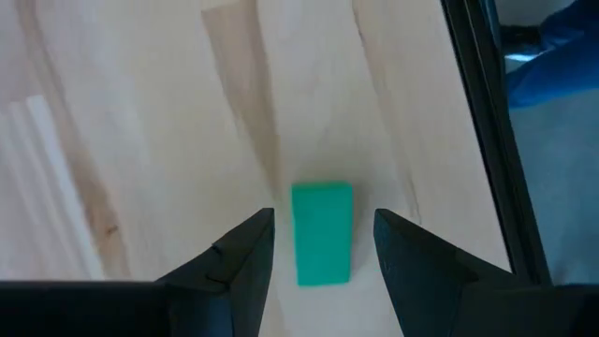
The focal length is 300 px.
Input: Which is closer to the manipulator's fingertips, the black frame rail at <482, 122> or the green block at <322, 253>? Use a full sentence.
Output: Weighing the black frame rail at <482, 122> against the green block at <322, 253>, the one closer to the hand is the green block.
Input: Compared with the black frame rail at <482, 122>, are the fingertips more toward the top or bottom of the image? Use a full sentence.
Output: The fingertips are nearer the bottom of the image than the black frame rail at <482, 122>.
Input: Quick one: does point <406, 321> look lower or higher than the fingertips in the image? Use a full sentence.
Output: In the image, point <406, 321> appears lower than the fingertips.
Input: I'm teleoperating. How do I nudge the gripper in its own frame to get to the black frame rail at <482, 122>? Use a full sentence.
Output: In the end effector's frame, the offset from the fingertips to the black frame rail at <482, 122> is 9.7 cm right, 2.2 cm up and 8.2 cm forward.
